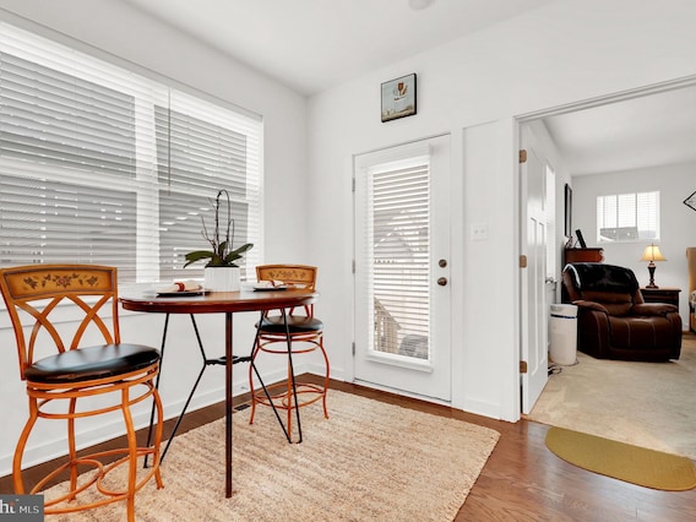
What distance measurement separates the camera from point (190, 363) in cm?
268

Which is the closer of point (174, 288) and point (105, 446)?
point (174, 288)

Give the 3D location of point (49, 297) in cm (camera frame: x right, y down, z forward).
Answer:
(-127, 15, 159)

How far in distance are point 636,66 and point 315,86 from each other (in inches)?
95.0

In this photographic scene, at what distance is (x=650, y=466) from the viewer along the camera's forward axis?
6.24ft

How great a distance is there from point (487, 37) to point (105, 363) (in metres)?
2.90

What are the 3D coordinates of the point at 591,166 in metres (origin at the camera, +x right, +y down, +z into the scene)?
(3.82, -1.49, 5.79)

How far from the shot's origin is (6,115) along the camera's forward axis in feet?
6.30

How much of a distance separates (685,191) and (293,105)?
612cm

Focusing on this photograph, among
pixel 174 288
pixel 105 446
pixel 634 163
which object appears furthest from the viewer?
pixel 634 163

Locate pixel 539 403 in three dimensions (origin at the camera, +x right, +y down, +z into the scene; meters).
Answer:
(1.43, 1.07, 2.76)

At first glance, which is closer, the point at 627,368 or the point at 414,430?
the point at 414,430

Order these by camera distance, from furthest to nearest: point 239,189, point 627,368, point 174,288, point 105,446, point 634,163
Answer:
point 634,163 → point 627,368 → point 239,189 → point 105,446 → point 174,288

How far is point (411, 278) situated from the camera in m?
2.96

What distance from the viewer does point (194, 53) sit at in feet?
8.91

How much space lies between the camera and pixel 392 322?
3.06 m

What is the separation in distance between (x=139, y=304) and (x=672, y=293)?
6652mm

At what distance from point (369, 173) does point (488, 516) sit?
249 centimetres

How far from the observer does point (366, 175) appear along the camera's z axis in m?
3.21

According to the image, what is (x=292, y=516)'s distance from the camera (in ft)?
4.96

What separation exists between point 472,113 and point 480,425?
211cm

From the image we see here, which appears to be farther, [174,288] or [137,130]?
[137,130]

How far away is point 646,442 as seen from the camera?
84.9 inches
